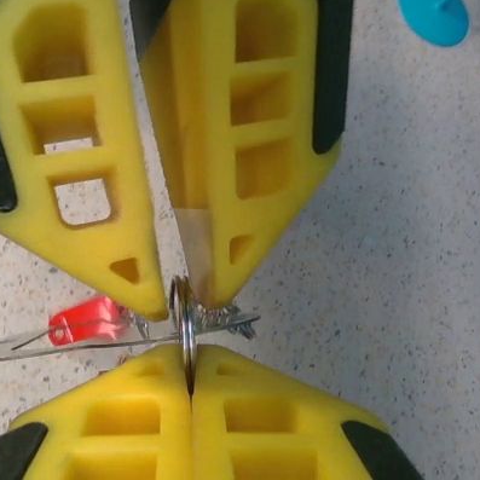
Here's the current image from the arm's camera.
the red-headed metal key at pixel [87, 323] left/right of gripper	left
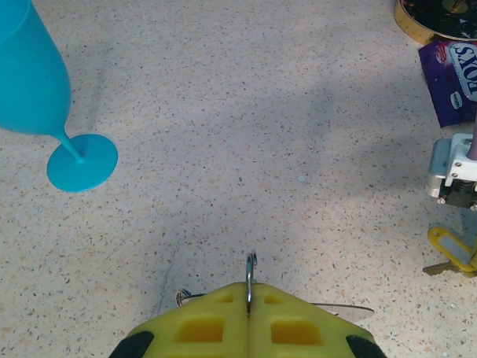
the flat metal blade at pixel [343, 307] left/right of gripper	right
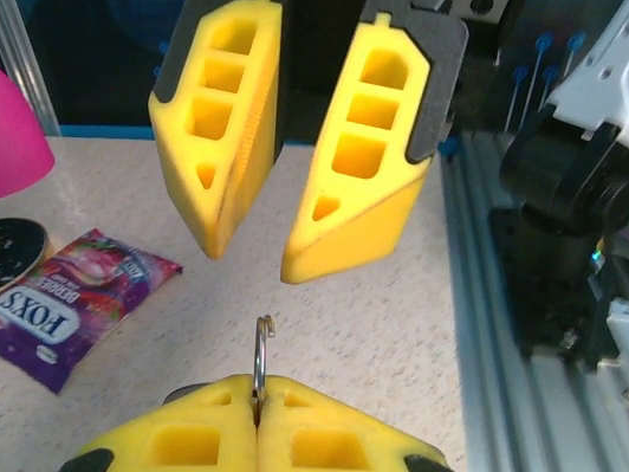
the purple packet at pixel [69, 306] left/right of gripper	left
